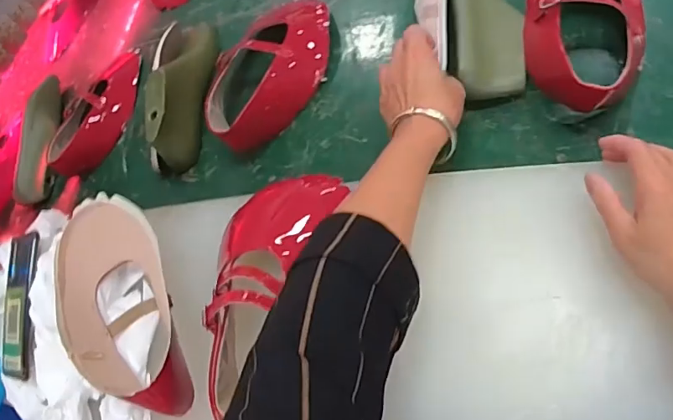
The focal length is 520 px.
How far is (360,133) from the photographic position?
0.566 m

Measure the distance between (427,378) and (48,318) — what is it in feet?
1.363

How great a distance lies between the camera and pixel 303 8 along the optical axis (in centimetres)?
66.2

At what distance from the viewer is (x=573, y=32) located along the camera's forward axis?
0.521 m

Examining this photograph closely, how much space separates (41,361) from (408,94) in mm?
495

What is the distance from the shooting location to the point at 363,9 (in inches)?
25.44

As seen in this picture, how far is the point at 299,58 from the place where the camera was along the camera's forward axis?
1.910 ft

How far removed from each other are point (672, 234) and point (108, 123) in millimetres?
746

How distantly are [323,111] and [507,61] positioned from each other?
0.218m

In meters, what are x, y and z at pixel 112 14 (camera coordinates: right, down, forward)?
(-0.494, -0.405, 0.963)

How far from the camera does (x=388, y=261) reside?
0.325 metres

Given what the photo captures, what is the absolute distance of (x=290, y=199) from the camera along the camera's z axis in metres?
0.497

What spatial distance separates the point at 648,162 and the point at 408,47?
0.234 metres

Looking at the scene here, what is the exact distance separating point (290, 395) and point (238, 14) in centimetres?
63.9

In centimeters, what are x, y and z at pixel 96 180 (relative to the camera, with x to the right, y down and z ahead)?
(-38.3, -5.1, 74.9)

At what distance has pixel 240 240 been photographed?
19.03 inches

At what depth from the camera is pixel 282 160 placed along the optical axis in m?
0.595

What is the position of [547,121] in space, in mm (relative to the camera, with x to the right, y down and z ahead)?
(209, -94, 487)
